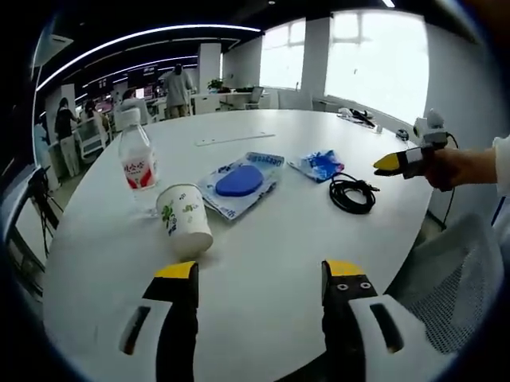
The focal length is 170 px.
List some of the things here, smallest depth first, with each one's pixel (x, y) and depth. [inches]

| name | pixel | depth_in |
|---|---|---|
| clear plastic bottle | [137, 156] | 7.1 |
| white paper cup | [181, 208] | 7.4 |
| blue and white packet | [231, 208] | 10.4 |
| coiled black cable | [338, 189] | 12.7 |
| blue oval object | [244, 181] | 13.0 |
| blue and white packet | [320, 166] | 16.1 |
| gray mesh chair | [292, 99] | 66.0 |
| gray mesh chair | [253, 102] | 122.2 |
| green potted plant | [214, 85] | 123.3 |

